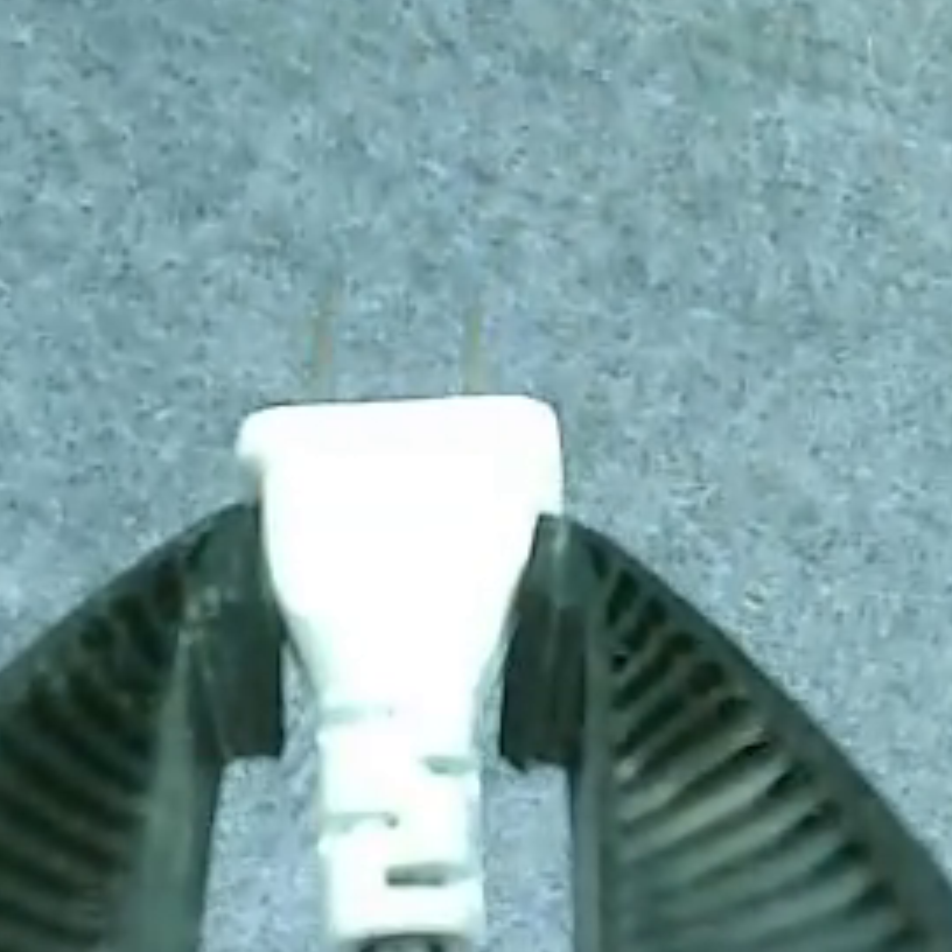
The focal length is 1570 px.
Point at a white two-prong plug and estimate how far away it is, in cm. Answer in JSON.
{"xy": [404, 509], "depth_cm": 12.3}
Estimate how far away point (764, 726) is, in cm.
10.2
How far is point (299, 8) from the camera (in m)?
0.26
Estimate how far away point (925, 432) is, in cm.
28.3
